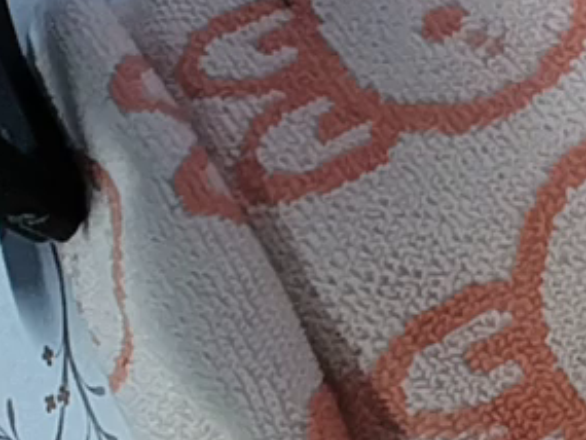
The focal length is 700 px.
> Compute the depth of point (251, 416) in camera coordinates.
around 91 mm
> For this image, determine the depth of point (408, 46).
around 100 mm
> I'd like to know the distance between point (206, 245) and point (566, 153).
around 51 mm
> For my depth test, please say which of point (566, 153) and point (120, 290) is the farther object.
point (120, 290)
> If you measured straight from point (404, 436) to point (408, 46) with a ruler, what would you get?
around 56 mm
